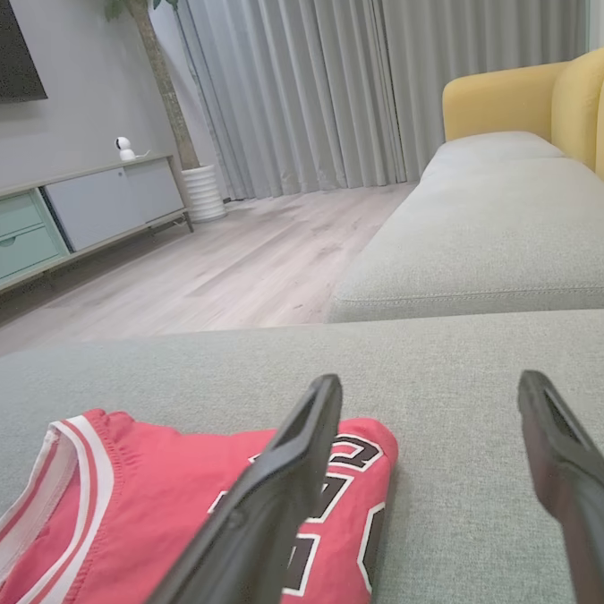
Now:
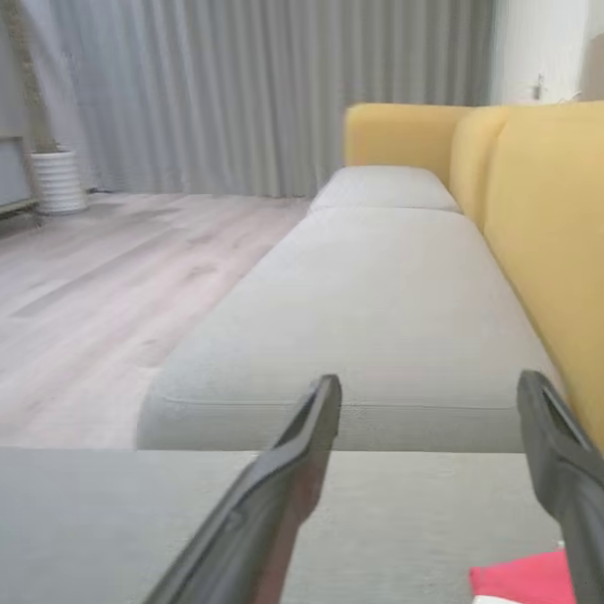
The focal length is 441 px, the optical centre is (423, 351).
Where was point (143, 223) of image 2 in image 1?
[273, 219]
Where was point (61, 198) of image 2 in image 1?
[205, 207]
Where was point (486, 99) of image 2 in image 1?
[584, 53]
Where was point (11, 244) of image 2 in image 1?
[173, 247]
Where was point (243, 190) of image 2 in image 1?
[352, 182]
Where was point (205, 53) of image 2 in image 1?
[310, 59]
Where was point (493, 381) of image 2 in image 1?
out of view
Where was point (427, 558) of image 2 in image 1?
[595, 346]
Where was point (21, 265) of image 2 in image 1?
[186, 261]
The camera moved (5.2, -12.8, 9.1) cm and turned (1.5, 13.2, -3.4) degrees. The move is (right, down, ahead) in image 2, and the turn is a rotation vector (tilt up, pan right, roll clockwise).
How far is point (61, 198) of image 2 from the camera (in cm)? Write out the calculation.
In image 1: (205, 207)
Lens distortion: too large to triangulate
Depth ≈ 265.5 cm
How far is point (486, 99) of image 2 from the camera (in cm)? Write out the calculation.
In image 1: (584, 53)
Lens distortion: too large to triangulate
Depth ≈ 318.0 cm
